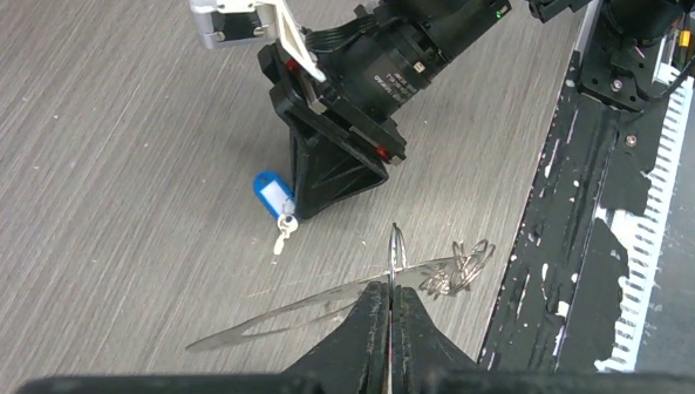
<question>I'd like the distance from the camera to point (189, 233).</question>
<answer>roughly 39.5 cm</answer>
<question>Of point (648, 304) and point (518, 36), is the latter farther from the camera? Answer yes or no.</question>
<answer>yes</answer>
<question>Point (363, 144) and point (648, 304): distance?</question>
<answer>roughly 28.4 cm</answer>
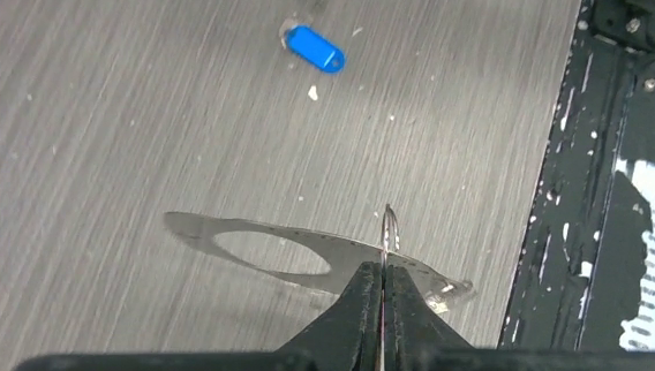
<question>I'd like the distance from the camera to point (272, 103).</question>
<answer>roughly 38.8 cm</answer>
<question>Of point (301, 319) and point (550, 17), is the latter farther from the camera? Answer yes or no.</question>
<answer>yes</answer>
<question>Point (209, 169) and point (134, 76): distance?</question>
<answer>roughly 8.9 cm</answer>
